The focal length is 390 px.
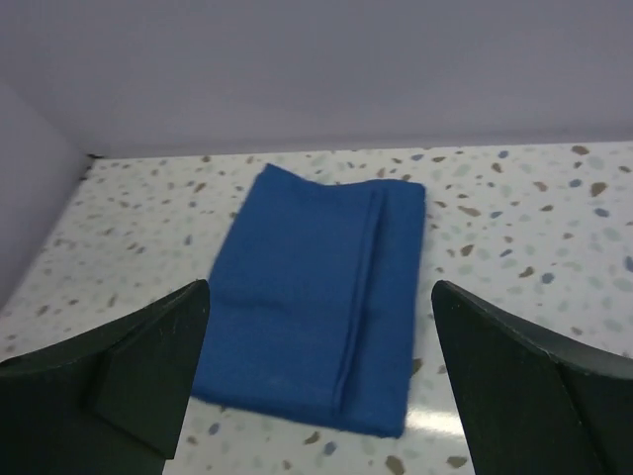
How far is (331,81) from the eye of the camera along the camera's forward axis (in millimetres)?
547

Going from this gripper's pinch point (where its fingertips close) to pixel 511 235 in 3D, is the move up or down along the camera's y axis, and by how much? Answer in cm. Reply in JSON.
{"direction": "up", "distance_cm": 2.9}

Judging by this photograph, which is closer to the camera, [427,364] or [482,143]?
[427,364]

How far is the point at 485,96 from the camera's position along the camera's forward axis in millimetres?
518

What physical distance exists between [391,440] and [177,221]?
0.47m

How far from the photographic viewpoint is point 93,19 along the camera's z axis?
534 millimetres

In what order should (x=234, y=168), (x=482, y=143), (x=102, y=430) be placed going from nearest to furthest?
(x=102, y=430)
(x=482, y=143)
(x=234, y=168)

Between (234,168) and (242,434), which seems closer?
(242,434)

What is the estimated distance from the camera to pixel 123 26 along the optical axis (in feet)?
1.75

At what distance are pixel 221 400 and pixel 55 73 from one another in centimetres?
60.1

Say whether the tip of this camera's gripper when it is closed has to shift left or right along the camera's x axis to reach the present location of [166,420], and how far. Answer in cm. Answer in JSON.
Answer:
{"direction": "left", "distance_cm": 4.3}

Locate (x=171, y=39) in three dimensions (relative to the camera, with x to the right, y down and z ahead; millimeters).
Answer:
(-213, -285, 536)

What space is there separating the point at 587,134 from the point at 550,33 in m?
0.17

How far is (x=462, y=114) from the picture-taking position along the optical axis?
551 mm

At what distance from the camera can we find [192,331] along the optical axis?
0.424ft

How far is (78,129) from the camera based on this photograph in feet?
2.50

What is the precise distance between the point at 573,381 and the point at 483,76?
0.52 m

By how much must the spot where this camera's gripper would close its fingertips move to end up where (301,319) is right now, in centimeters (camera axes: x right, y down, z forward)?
(-2.5, 6.8, 29.5)

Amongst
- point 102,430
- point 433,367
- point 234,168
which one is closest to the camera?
point 102,430

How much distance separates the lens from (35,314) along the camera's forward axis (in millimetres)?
639

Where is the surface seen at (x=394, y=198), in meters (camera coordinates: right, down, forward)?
(0.092, -0.060, 0.515)

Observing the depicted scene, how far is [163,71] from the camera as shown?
590mm

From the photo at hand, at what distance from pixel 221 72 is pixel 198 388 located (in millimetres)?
438

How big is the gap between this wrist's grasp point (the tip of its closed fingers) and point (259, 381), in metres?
0.31

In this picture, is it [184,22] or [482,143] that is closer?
[184,22]

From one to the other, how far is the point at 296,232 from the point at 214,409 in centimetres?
24.1

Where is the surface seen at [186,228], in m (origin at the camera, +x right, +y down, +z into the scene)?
(-0.229, -0.026, 0.643)
